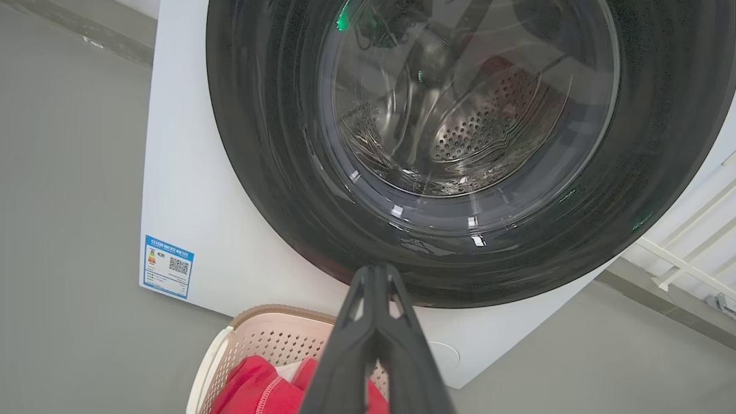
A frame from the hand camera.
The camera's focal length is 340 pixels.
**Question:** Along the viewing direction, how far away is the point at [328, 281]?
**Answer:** 45.8 centimetres

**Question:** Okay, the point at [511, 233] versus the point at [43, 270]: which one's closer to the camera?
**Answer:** The point at [511, 233]

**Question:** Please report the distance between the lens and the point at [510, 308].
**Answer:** 46.3 centimetres

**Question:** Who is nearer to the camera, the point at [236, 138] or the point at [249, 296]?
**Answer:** The point at [236, 138]

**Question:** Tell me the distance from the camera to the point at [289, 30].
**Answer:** 29.1 centimetres

